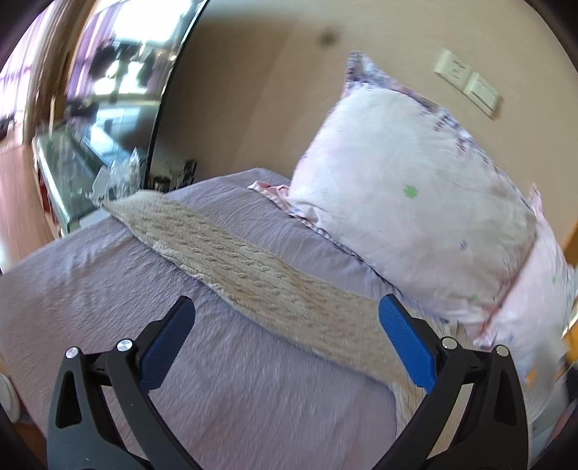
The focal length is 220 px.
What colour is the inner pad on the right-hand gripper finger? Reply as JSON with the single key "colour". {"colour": "blue"}
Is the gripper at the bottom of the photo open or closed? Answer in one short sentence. The gripper is open.
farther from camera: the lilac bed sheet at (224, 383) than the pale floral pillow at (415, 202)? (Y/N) N
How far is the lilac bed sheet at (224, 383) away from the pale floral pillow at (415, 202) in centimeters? 32.7 centimetres
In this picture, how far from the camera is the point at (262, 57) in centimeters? 41.7 centimetres
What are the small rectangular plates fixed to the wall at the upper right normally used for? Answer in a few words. Switching lights or supplying power
